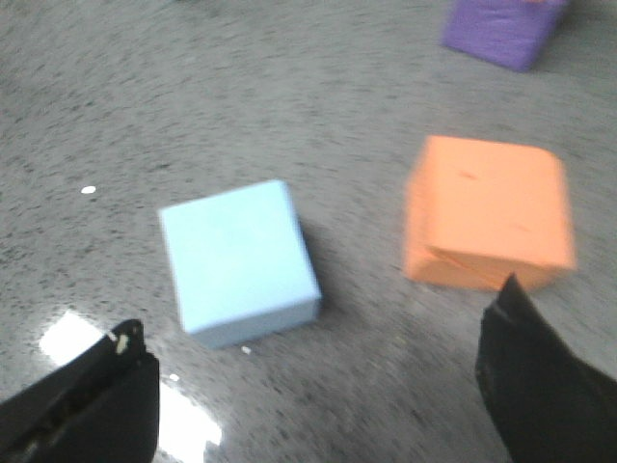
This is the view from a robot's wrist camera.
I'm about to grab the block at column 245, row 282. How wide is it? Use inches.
About 2.3 in, judging by the image.

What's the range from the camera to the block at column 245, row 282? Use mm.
Roughly 206 mm from the viewpoint.

